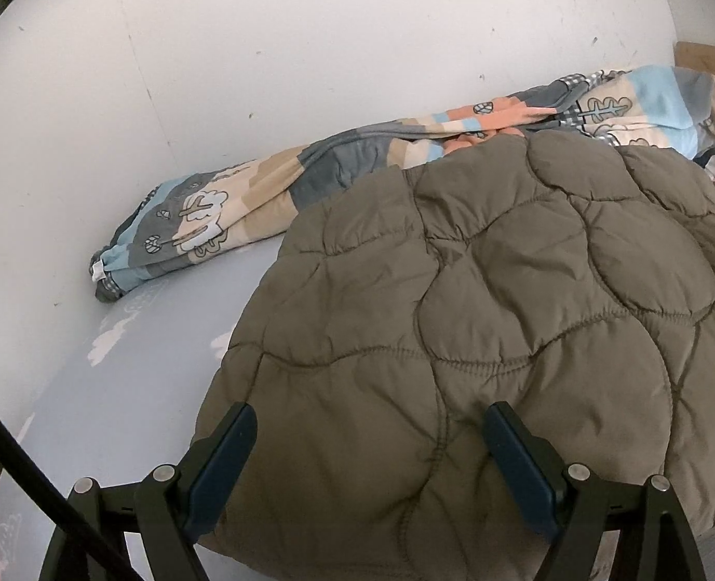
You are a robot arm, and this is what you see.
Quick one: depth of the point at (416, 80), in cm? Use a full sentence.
From the lens, the point at (416, 80) is about 80 cm away.
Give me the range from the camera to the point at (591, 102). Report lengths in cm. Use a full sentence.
Measured from the camera, the point at (591, 102) is 44 cm away.
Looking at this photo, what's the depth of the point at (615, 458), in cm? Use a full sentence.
Seen from the camera, the point at (615, 458) lies at a depth of 7 cm.
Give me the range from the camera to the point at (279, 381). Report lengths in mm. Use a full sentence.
From the viewpoint of this photo, the point at (279, 381) is 156 mm away.
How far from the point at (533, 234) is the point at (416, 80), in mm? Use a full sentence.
The vector from the point at (416, 80) to the point at (533, 234) has a length of 891 mm.
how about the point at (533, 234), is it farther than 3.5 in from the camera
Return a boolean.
True
